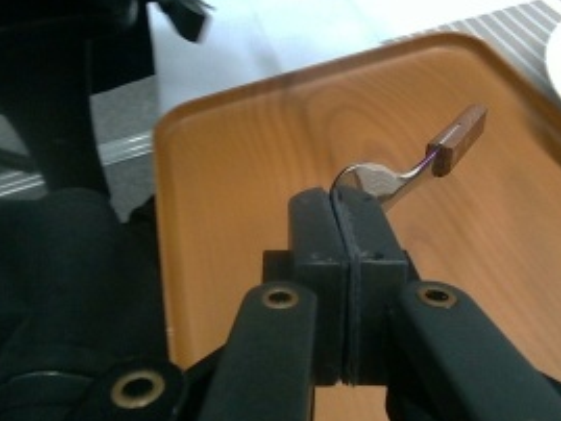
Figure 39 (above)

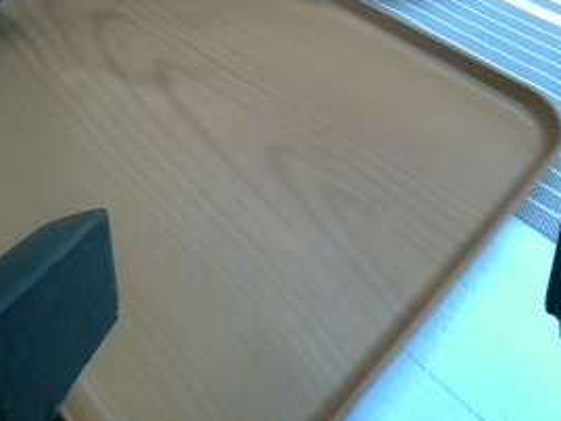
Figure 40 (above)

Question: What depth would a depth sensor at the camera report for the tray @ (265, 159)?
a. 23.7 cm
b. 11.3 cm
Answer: a

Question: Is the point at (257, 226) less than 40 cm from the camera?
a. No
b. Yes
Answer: b

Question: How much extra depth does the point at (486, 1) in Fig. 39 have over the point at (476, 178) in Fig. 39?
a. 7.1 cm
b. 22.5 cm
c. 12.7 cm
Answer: c

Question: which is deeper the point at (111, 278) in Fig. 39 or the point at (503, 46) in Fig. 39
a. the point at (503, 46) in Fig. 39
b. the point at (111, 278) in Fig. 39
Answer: a

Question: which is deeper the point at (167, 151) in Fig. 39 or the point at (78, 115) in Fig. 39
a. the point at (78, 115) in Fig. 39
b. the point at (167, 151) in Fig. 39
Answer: a

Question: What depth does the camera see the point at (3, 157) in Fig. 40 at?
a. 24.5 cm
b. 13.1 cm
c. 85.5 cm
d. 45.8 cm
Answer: a

